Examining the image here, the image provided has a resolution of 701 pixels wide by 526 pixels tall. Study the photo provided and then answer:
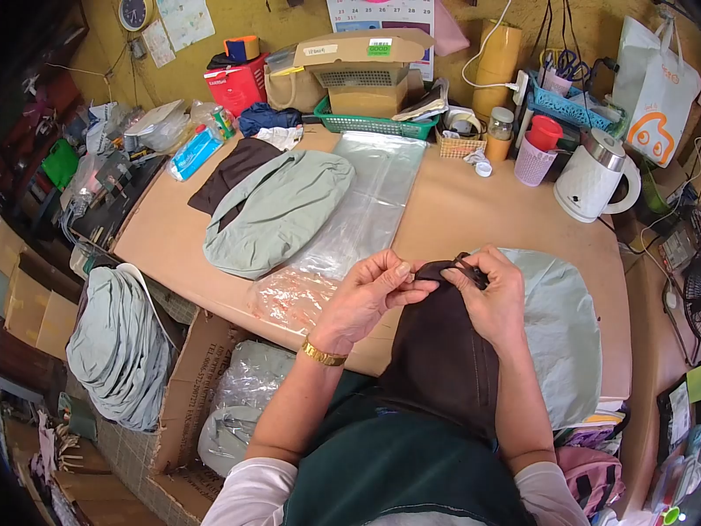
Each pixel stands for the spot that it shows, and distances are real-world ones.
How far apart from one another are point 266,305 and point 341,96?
57.6 centimetres

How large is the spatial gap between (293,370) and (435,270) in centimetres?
19.8

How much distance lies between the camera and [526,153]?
49.3 cm

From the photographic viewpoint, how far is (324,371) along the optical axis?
0.953ft

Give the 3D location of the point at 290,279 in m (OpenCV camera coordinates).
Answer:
(-0.115, 0.032, 0.505)

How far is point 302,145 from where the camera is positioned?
2.330 feet

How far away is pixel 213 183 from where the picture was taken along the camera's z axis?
0.690m

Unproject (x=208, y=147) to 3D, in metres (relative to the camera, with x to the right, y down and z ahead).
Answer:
(-0.487, -0.389, 0.765)

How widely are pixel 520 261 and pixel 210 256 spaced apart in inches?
25.42

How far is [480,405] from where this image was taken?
1.146ft

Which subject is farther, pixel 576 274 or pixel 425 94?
pixel 425 94

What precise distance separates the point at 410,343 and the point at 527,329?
0.217 m

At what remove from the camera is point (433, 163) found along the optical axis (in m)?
0.610

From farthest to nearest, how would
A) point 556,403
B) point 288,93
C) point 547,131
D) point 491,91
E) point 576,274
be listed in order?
point 288,93 → point 491,91 → point 547,131 → point 576,274 → point 556,403

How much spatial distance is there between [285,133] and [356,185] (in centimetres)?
35.0

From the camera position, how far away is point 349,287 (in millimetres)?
278

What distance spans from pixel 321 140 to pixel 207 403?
0.909 m

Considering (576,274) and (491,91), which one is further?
(491,91)

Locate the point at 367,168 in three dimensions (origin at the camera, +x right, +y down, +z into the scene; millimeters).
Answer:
(39, -230, 625)

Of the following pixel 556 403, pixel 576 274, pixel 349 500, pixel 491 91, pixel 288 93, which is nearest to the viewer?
pixel 349 500

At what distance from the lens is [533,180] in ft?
1.760

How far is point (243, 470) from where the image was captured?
21.1 centimetres

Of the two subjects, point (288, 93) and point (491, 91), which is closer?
point (491, 91)
